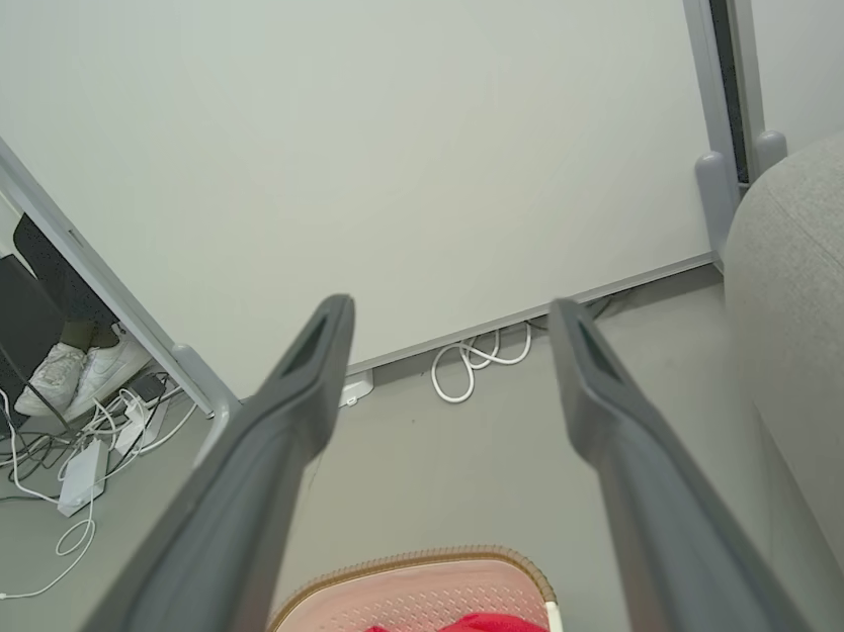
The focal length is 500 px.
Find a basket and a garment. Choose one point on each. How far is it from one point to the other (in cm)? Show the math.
Basket: at (407, 592), depth ≈ 48.7 cm
Garment: at (66, 286), depth ≈ 151.6 cm
Gap across the image ≈ 120.8 cm
Depth gap = 151.6 - 48.7 = 102.9 cm
Straight-line distance = √(gap across the image² + depth gap²) = √(120.8² + 102.9²) = 158.7 cm
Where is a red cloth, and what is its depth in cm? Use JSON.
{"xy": [502, 625], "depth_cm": 46.2}
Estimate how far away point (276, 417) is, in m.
0.076
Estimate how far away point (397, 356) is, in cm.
91.4
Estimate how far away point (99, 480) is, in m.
1.092
